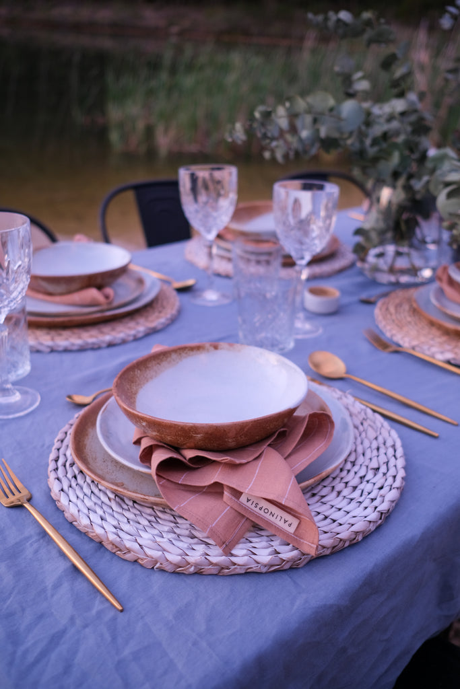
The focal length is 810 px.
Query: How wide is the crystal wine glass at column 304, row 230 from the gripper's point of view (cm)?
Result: 8.0 centimetres
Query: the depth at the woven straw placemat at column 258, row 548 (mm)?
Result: 704 millimetres
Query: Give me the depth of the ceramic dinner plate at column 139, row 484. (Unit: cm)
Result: 76.1 centimetres
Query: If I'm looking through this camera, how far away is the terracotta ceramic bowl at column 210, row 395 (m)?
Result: 0.859 metres
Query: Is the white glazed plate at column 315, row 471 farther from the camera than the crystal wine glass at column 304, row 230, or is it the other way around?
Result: the crystal wine glass
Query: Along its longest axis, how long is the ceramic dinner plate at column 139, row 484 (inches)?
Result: 10.8 inches
